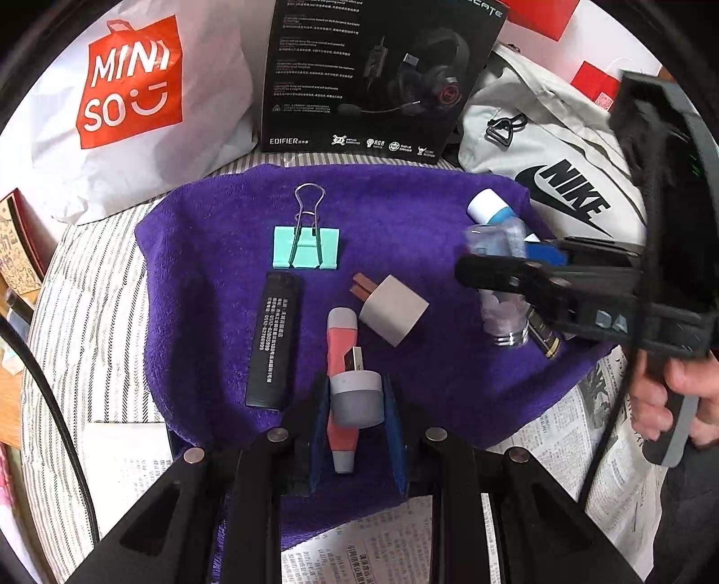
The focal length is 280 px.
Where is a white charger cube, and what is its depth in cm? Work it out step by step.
Position in the image: (393, 309)
Endpoints: (370, 293), (414, 327)
Apparent span = sqrt((414 - 370)^2 + (327 - 293)^2) = 56 px
Real span: about 2.9 cm
Distance = focal length * real span / apparent span = 280 * 2.9 / 56 = 14.5 cm
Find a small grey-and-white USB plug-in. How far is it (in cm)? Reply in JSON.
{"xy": [357, 399], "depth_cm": 10.7}
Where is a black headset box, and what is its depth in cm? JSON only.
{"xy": [372, 76], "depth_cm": 18.6}
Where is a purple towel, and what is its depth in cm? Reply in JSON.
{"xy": [404, 215], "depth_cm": 22.3}
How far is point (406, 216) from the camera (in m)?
0.223
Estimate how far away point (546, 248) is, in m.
0.142
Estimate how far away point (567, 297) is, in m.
0.077
